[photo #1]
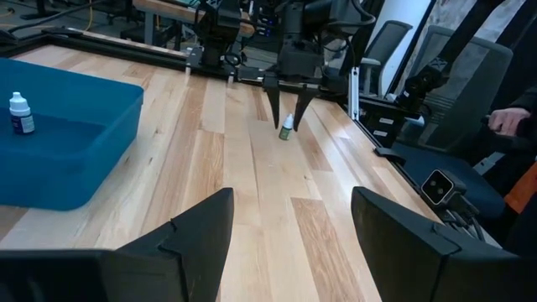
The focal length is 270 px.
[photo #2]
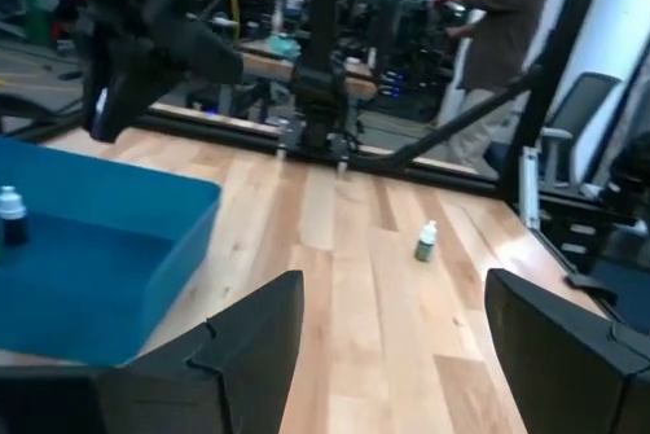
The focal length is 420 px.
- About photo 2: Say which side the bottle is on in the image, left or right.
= right
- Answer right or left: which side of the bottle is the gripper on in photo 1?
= right
